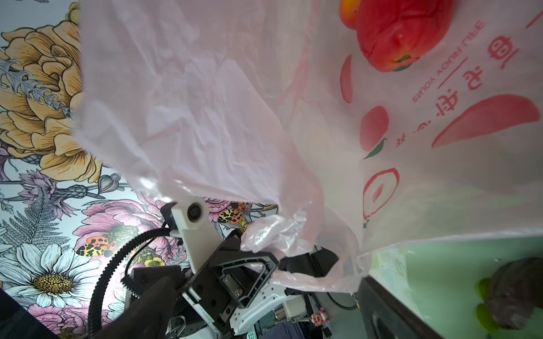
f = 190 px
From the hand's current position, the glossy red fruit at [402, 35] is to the right.
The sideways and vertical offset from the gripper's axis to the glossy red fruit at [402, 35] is 11 centimeters to the right and 12 centimeters up.
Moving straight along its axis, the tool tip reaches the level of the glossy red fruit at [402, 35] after 12 centimeters.
